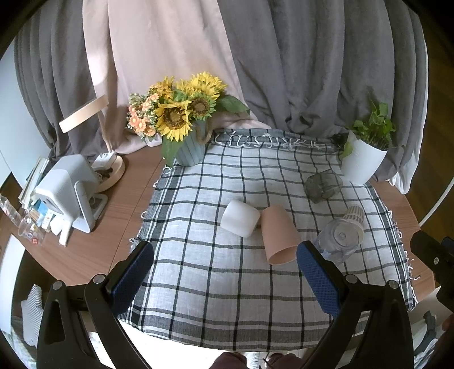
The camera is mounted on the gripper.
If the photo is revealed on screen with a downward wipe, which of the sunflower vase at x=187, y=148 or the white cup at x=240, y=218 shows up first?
the sunflower vase

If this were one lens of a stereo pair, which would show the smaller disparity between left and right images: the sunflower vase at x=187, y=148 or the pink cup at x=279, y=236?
the sunflower vase

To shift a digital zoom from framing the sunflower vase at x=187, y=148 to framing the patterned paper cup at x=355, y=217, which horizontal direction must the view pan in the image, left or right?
right

